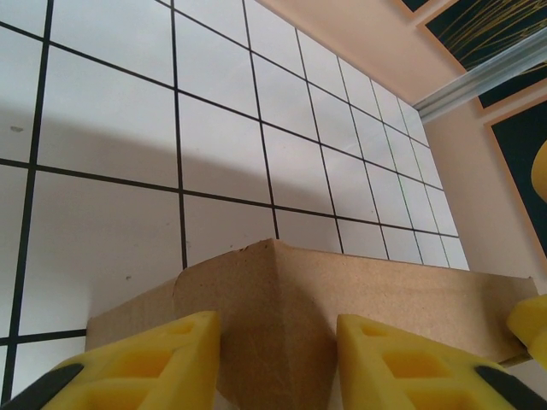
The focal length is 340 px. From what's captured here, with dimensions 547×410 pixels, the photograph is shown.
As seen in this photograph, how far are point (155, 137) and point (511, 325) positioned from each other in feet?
0.889

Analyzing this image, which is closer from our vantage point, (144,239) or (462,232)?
(144,239)

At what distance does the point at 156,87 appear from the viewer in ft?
0.952

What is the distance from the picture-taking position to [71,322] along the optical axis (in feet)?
0.628

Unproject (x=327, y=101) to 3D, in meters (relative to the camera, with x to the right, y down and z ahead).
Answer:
(0.081, -0.153, 0.487)

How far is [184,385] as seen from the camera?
62mm

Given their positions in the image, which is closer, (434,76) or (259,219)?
(259,219)

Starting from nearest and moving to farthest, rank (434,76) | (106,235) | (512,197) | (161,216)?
(106,235), (161,216), (512,197), (434,76)

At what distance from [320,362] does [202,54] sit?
1.098 feet

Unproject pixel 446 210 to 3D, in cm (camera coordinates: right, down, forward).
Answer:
(34.6, 0.7, 66.5)

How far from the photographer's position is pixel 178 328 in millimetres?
81

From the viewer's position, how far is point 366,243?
0.428 metres

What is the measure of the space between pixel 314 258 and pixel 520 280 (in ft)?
0.709

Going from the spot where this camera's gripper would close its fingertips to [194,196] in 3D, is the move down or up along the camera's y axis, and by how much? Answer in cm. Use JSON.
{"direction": "up", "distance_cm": 4.3}

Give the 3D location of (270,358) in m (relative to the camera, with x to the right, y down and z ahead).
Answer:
(0.000, 0.036, 0.080)

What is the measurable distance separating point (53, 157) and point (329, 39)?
505mm

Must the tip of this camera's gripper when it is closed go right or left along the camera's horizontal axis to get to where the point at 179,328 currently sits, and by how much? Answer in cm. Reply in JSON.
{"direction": "left", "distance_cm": 2.4}

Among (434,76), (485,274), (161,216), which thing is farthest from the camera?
(434,76)

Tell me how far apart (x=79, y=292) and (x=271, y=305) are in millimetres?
163

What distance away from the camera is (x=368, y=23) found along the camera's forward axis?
56.1 centimetres

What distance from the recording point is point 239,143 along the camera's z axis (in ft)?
1.100

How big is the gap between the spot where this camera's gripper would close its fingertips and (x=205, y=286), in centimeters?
2.6

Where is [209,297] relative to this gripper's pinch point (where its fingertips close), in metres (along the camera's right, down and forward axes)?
(-0.020, -0.007, 0.008)

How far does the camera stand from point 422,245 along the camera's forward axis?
53.5 centimetres

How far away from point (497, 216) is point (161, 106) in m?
0.679

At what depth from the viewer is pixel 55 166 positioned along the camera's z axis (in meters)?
0.215

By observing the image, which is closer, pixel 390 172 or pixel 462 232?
pixel 390 172
